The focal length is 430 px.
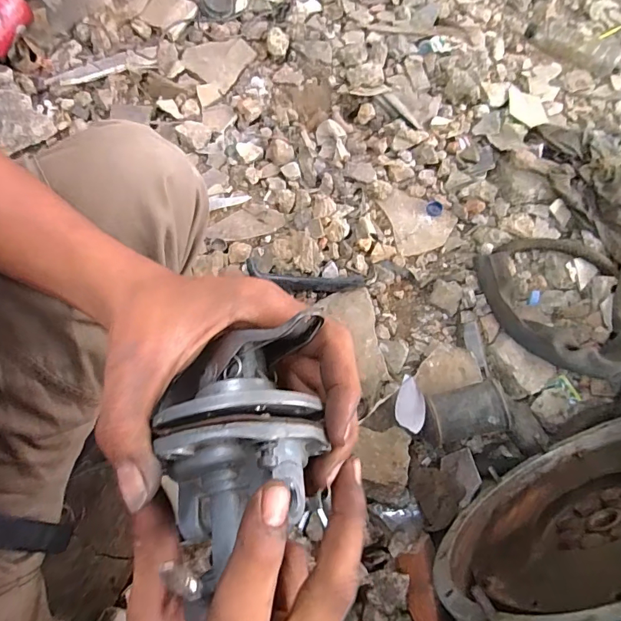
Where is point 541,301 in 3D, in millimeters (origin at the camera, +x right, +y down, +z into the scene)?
(405, -15, 754)

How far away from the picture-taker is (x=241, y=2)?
92.9 cm

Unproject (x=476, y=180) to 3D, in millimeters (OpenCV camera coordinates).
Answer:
(322, -251, 830)

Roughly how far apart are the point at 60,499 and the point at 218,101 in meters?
0.756

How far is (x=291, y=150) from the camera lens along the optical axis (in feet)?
2.737

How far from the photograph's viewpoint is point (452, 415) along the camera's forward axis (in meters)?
0.626

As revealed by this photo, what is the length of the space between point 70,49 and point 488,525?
3.629ft

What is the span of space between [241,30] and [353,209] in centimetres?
47.6

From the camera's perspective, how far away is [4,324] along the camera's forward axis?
0.297 m

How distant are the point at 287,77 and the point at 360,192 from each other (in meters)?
0.309

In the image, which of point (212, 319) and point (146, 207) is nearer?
point (212, 319)

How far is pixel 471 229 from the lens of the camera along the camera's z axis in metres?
0.811

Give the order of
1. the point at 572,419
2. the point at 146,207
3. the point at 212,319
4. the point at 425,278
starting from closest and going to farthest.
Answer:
the point at 212,319 < the point at 146,207 < the point at 572,419 < the point at 425,278

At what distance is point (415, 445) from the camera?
26.34 inches

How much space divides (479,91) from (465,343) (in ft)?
1.743

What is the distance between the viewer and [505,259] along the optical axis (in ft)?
2.504

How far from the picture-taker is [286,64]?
0.912 meters

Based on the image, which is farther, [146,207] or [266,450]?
[146,207]

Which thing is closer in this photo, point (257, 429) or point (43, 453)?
point (257, 429)

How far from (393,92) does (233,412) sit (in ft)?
3.023

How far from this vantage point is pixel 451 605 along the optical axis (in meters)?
0.399

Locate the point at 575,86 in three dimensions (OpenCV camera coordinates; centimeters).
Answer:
(57.7, -48.7, 93.3)

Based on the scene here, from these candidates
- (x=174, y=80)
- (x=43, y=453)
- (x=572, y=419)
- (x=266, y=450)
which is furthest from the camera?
(x=174, y=80)
